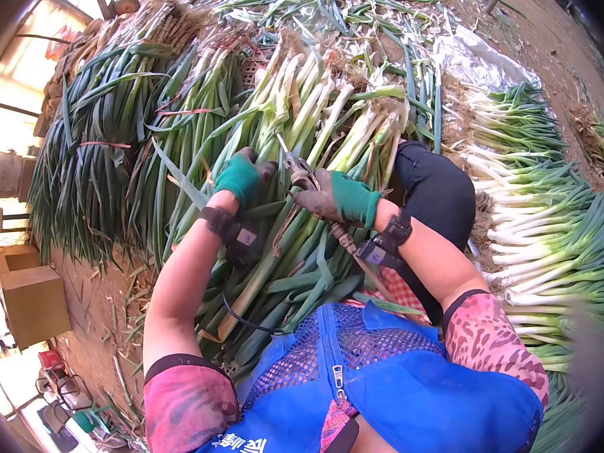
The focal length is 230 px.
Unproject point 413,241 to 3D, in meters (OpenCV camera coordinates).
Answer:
(0.160, 0.021, 0.306)

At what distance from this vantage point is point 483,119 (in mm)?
654

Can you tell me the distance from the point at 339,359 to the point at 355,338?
4.1 cm

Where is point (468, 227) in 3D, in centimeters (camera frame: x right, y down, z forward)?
(31.9, 0.1, 36.4)

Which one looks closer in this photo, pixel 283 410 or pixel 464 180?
pixel 283 410

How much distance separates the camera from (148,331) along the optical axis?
0.231m

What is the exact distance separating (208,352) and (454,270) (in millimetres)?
416

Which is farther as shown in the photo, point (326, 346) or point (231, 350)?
point (231, 350)

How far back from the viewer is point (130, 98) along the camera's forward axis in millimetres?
451

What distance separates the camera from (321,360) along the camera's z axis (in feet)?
0.719

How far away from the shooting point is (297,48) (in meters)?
0.559

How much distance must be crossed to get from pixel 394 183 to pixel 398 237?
343 millimetres

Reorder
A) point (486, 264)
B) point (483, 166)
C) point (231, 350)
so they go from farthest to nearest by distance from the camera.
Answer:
1. point (483, 166)
2. point (486, 264)
3. point (231, 350)

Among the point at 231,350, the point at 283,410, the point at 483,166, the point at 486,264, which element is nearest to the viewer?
the point at 283,410

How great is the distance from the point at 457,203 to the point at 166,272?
469 millimetres

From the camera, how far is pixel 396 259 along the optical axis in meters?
0.337

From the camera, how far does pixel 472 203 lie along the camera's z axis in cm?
35.9

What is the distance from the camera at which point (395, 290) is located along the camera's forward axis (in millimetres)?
412

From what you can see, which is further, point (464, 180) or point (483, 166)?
point (483, 166)

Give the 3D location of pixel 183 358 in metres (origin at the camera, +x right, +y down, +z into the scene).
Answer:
(-0.129, 0.143, 0.198)

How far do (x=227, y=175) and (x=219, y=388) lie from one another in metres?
0.304

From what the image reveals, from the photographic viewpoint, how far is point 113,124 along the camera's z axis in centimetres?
43.3

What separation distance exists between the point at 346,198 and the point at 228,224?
0.576 feet
